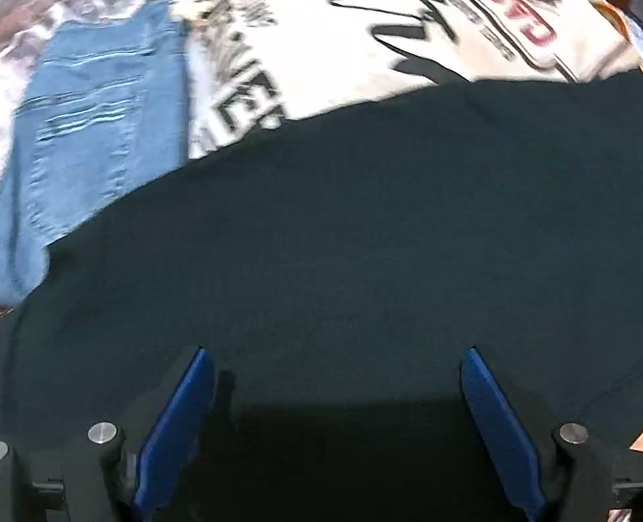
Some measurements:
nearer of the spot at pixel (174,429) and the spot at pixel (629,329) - The spot at pixel (174,429).
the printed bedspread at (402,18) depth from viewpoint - 24.8 cm.
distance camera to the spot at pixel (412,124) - 19.6 cm.
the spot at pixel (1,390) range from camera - 18.5 cm.
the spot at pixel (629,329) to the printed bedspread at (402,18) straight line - 24.4 cm.
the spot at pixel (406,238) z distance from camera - 16.8 cm.
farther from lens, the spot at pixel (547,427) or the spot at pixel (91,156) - The spot at pixel (91,156).
